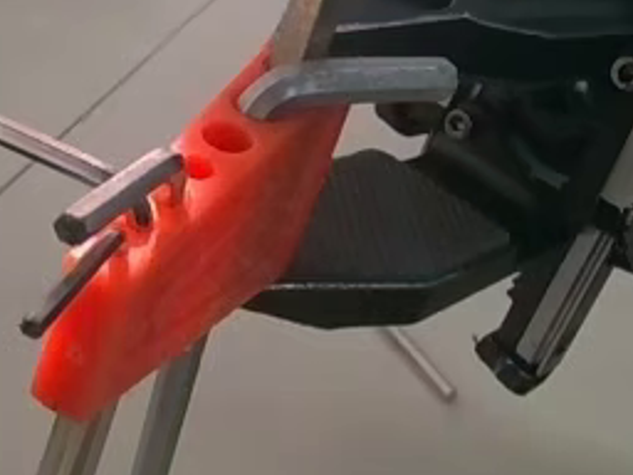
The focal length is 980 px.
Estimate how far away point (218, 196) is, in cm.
10.0
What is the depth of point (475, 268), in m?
0.149
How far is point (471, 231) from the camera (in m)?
0.156
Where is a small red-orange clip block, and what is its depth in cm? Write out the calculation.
Position in the image: (218, 241)
Endpoints: (77, 417), (295, 117)
Span in pixels = √((295 − 77)² + (417 − 117)²) = 371 px
Physical span ≈ 3.8 cm
Distance = focal length × physical span / span in pixels = 980 × 3.8 / 371 = 10.0 cm
